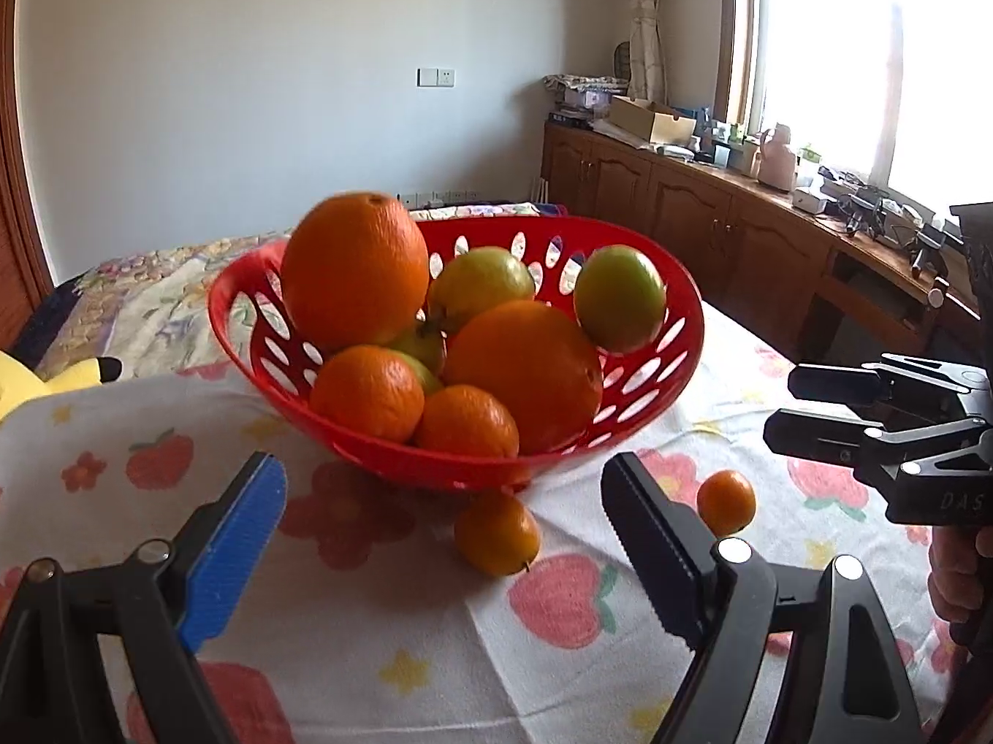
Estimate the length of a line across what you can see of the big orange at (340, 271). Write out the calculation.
Real size ≈ 7.4 cm
Edge pixels: (281, 280), (428, 260)
Size in the image = √((428 - 281)² + (280 - 260)²) = 148 px
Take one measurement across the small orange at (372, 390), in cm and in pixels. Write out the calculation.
Real size ≈ 4.3 cm
Edge pixels: (317, 372), (423, 407)
Size in the image = √((423 - 317)² + (407 - 372)²) = 112 px
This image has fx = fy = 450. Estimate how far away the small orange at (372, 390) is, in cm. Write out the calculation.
Distance = focal length × real size / size in the image = 450 × 4.3 / 112 = 17.3 cm
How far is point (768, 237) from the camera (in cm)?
108.3
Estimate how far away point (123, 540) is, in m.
0.172
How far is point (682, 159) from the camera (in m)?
1.398
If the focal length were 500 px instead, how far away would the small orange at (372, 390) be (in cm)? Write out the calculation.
Distance = focal length × real size / size in the image = 500 × 4.3 / 112 = 19.2 cm
